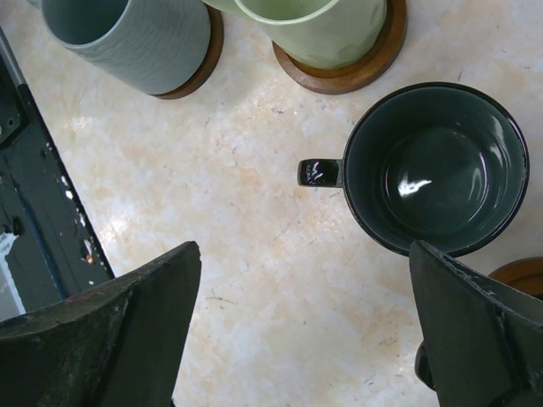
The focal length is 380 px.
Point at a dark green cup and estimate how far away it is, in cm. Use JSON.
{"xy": [435, 164], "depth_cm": 26.8}
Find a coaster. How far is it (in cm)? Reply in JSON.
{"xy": [364, 63], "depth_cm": 28.7}
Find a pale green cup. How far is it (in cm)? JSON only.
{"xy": [320, 18], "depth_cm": 21.4}
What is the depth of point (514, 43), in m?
0.267
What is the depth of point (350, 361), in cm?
29.9
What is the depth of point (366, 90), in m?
0.300
